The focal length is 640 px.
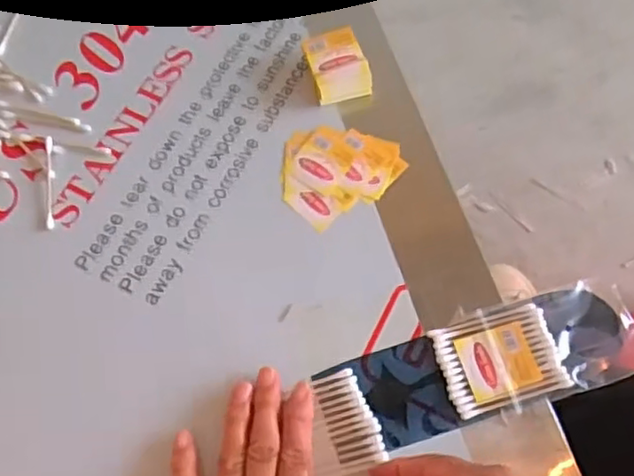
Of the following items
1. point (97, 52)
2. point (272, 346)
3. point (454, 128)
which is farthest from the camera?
point (454, 128)

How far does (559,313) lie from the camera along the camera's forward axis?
1.315 ft

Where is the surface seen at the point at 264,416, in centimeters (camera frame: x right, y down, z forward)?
(-3.1, 10.5, 37.9)

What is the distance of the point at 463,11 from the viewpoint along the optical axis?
1042 mm

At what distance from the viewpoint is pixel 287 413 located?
0.381m

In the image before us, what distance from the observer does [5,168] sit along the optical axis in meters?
0.477

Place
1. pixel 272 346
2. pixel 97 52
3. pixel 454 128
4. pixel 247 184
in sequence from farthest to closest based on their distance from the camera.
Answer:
pixel 454 128 → pixel 97 52 → pixel 247 184 → pixel 272 346

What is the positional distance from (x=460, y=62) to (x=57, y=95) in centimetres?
71.0

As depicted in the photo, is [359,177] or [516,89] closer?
[359,177]

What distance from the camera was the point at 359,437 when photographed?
0.383m

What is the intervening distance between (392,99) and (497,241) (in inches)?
19.18

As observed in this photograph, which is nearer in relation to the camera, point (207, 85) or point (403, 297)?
point (403, 297)

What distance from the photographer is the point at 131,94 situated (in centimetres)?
49.6

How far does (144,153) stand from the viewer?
47.6cm

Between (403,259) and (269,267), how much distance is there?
0.298 ft

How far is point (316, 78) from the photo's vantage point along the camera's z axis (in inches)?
18.31

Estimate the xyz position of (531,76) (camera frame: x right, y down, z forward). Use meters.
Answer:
(0.346, -0.259, 1.014)

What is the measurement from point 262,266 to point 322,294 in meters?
0.045

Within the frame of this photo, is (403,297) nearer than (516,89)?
Yes

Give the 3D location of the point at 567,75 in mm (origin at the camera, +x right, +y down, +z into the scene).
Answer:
(398, -257, 995)

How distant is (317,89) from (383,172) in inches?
3.12

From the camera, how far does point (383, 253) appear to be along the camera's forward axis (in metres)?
0.430

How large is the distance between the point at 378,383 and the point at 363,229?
105 mm
